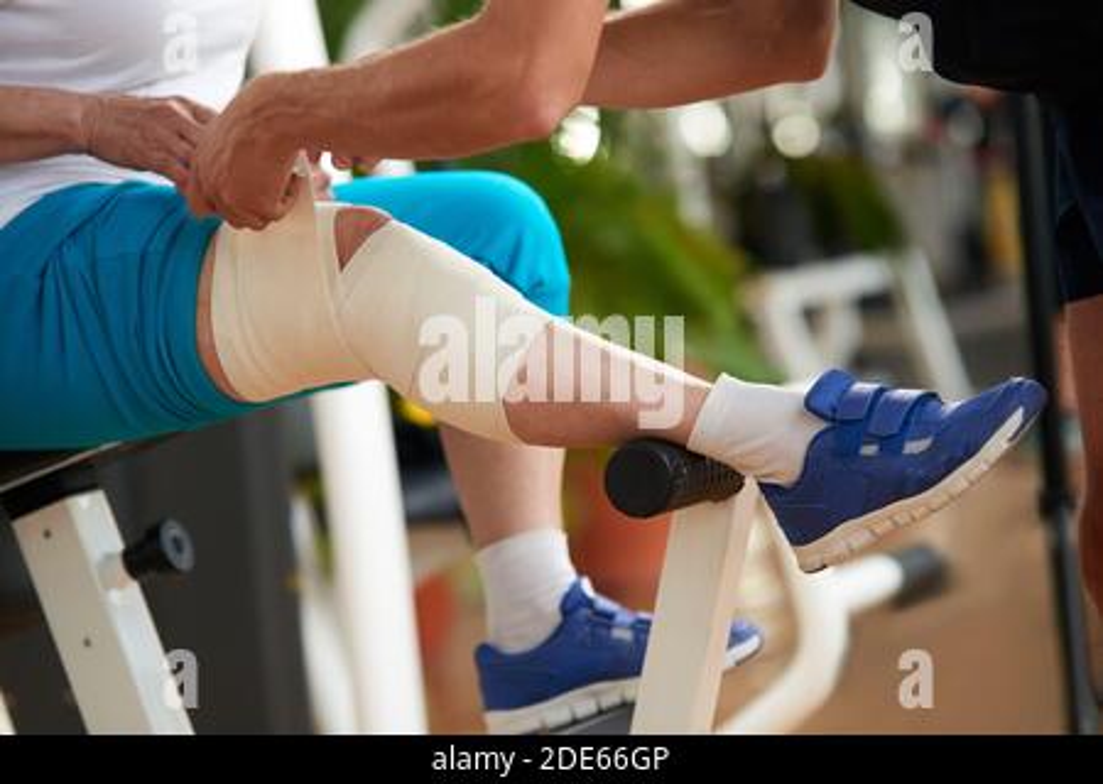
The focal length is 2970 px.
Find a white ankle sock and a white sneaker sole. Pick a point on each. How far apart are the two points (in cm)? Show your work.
White ankle sock: pixel (756, 429), depth: about 242.5 cm
White sneaker sole: pixel (589, 701), depth: about 284.0 cm
Gap across the image: about 29.6 cm
Depth gap = 284.0 - 242.5 = 41.5 cm
Straight-line distance = sqrt(gap across the image^2 + depth gap^2) = sqrt(29.6^2 + 41.5^2) = 51.0 cm
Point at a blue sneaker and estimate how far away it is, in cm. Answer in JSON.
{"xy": [577, 667], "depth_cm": 284.3}
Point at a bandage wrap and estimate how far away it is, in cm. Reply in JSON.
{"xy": [366, 317], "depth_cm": 249.8}
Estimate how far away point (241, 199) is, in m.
2.472
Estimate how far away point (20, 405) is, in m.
2.671
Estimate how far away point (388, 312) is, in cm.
248.4
